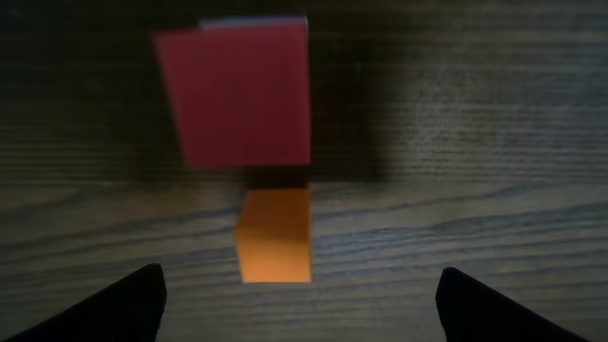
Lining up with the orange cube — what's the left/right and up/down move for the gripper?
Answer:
For a straight-on approach to the orange cube, shift the end effector 0.9 cm left and 0.9 cm up.
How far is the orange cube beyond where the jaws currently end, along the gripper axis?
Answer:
The forward distance from the fingertips along the gripper's pointing direction to the orange cube is 1.2 cm.
